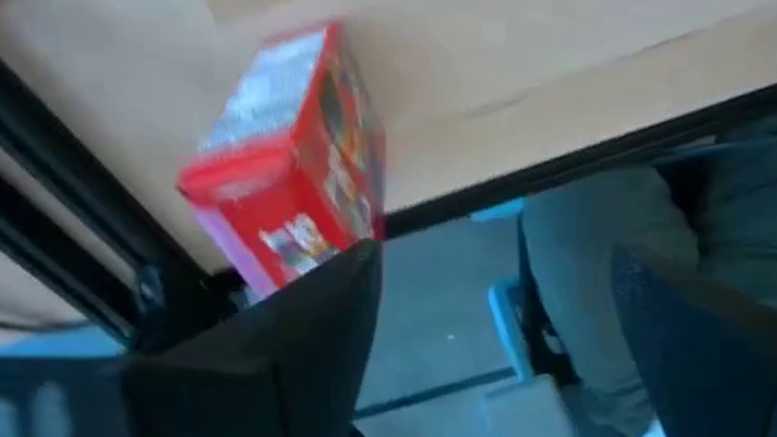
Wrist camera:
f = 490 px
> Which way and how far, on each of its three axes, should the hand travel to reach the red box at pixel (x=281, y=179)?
left by 6.4 centimetres; up by 0.4 centimetres; forward by 4.4 centimetres
